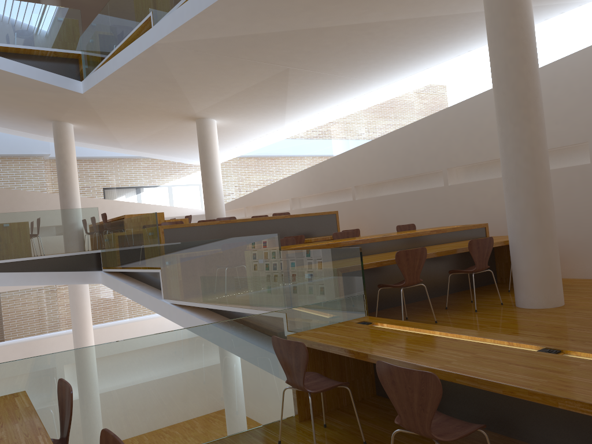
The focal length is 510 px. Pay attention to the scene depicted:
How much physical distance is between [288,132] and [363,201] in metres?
3.06

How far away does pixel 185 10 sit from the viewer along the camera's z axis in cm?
591

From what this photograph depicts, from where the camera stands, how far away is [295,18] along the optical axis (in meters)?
5.98

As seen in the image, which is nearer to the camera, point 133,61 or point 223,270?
point 223,270

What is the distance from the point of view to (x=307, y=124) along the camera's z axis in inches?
432

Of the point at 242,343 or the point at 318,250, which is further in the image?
the point at 318,250

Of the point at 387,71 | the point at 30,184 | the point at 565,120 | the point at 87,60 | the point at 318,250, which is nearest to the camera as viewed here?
the point at 318,250

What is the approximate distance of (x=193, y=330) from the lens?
337 cm

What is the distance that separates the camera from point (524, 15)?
477 centimetres

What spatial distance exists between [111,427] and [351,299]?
1.89 meters

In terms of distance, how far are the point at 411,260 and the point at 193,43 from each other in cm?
417

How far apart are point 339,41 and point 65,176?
7.40 meters

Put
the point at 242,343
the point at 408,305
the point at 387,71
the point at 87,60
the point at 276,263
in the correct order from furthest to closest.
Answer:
the point at 87,60 > the point at 387,71 > the point at 408,305 > the point at 276,263 > the point at 242,343

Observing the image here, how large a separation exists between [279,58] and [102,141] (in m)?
7.62

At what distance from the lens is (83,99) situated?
9.56 metres

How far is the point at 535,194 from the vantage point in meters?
4.75

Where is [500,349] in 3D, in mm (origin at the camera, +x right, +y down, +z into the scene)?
(1077, 672, 2703)

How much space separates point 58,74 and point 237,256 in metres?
5.77

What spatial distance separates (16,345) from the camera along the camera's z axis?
12.2 metres

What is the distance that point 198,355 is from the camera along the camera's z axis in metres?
3.37

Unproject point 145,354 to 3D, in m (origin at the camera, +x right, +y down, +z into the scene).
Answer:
(-0.94, 0.83, 3.21)

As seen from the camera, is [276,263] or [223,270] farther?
[223,270]

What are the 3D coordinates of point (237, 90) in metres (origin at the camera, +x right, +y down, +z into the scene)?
(-1.00, -2.27, 8.83)
